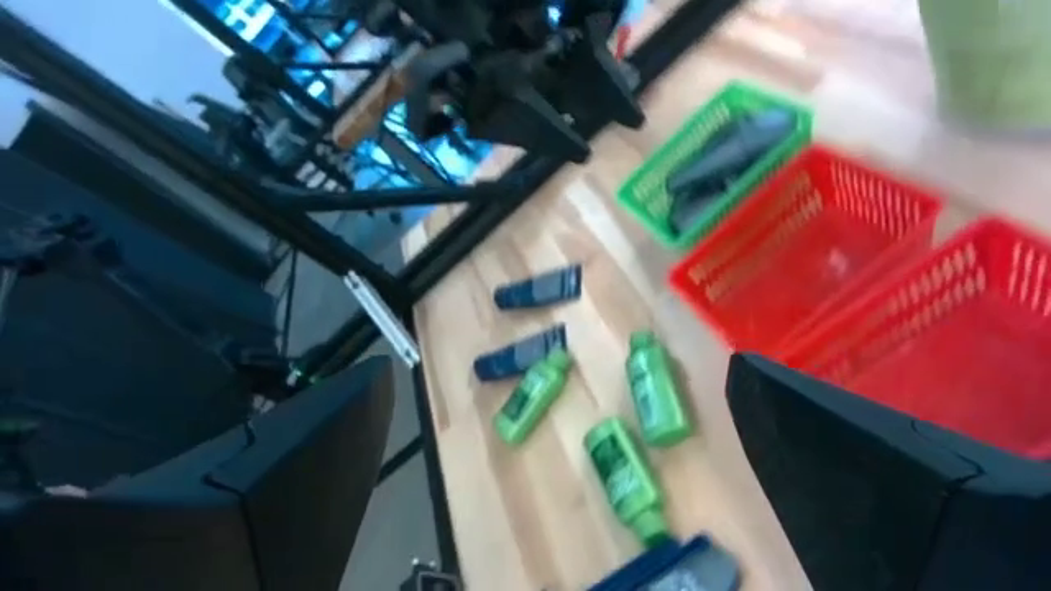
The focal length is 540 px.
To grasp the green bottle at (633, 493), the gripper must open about 3.5 cm.
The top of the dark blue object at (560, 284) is 1.9 cm above the table.
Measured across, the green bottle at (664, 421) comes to 3.5 cm.
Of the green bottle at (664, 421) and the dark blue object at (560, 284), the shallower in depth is the green bottle.
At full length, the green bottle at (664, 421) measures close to 9.8 cm.
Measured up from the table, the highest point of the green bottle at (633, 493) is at 2.7 cm.
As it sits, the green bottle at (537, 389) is 2.6 cm tall.
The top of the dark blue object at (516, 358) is 2.3 cm above the table.
